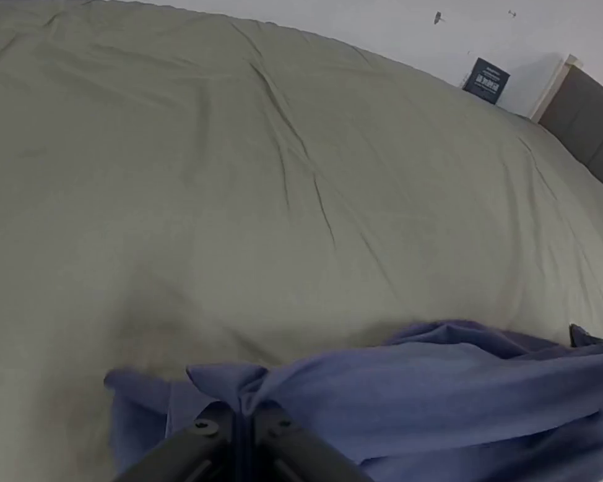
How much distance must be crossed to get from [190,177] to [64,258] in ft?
0.457

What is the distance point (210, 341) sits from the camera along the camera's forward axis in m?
0.221

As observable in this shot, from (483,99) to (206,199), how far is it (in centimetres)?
132.0

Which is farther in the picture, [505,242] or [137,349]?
[505,242]

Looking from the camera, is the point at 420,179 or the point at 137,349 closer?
the point at 137,349

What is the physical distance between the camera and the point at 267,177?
34.8 cm

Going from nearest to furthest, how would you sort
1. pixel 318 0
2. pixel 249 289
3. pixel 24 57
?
pixel 249 289
pixel 24 57
pixel 318 0

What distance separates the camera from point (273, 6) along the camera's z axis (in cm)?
90.0

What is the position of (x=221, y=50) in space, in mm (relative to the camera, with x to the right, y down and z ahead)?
(-135, -351, 573)

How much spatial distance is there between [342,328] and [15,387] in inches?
9.10

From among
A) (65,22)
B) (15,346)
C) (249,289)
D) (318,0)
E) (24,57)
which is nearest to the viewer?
(15,346)

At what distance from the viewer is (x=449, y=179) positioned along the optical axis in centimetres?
49.5

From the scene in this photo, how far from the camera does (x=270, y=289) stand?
264 mm

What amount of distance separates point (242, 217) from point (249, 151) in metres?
0.103

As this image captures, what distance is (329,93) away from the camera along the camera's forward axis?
0.561 m

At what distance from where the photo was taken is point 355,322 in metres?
0.271

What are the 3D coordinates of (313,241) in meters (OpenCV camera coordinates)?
(0.011, 0.001, 0.312)

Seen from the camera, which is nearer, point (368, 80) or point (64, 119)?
point (64, 119)

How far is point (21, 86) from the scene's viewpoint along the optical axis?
0.331 metres

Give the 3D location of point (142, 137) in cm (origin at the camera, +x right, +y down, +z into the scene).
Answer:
(-16.3, -11.0, 33.1)

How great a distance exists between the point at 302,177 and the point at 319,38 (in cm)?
72.2

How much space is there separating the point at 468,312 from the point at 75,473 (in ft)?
1.138

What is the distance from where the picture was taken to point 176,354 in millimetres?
206
